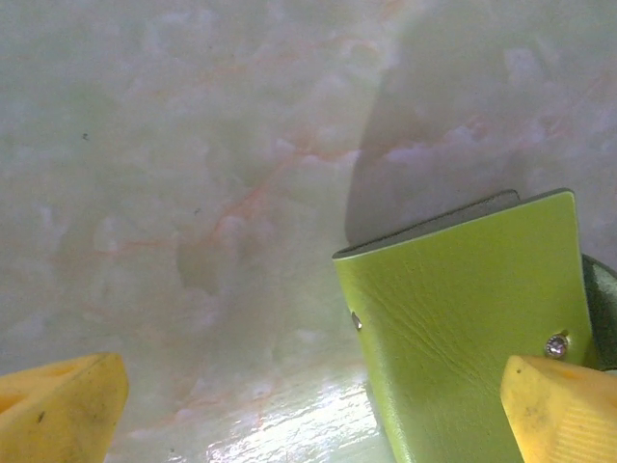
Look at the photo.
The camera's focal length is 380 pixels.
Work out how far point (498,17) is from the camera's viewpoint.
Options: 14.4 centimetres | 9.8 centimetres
14.4 centimetres
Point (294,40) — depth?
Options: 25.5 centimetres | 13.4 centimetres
13.4 centimetres
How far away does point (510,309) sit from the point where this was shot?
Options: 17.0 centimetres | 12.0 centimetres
12.0 centimetres
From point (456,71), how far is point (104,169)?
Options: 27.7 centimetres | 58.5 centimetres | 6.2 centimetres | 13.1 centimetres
13.1 centimetres
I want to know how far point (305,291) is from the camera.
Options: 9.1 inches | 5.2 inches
5.2 inches
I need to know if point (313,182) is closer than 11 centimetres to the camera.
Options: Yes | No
No
